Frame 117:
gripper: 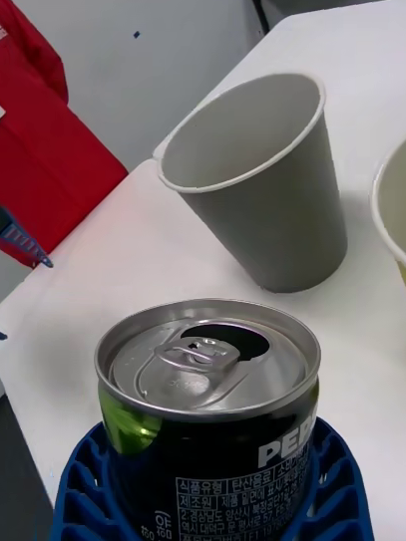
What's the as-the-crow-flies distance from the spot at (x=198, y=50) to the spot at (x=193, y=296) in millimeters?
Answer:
1701
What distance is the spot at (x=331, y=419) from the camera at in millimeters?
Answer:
421
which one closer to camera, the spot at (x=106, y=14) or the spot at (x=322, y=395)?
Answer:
spot at (x=322, y=395)
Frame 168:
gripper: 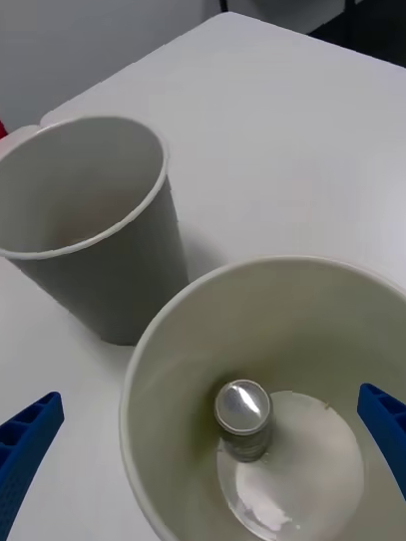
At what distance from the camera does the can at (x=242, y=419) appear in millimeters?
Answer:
329
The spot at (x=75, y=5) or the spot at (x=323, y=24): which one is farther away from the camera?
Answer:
spot at (x=323, y=24)
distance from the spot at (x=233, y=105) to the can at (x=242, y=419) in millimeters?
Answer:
673
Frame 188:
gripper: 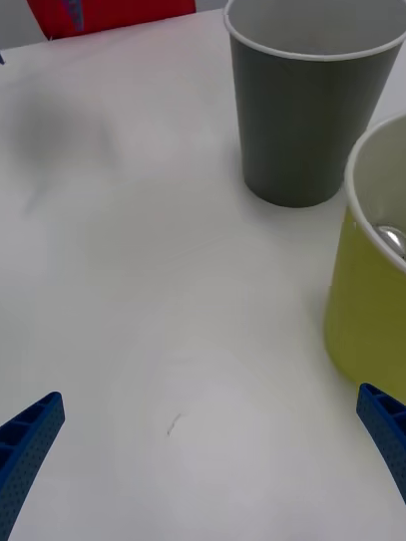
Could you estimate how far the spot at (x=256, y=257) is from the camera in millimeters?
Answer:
526
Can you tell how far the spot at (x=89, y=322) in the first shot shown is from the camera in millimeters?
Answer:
734
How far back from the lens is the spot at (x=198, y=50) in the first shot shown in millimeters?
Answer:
1934
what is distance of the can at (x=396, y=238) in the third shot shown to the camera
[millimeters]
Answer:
395
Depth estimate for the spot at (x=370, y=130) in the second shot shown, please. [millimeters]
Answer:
694
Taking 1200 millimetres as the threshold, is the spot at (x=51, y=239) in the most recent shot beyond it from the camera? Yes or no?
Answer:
No.
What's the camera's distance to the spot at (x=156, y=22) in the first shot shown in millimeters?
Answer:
1761
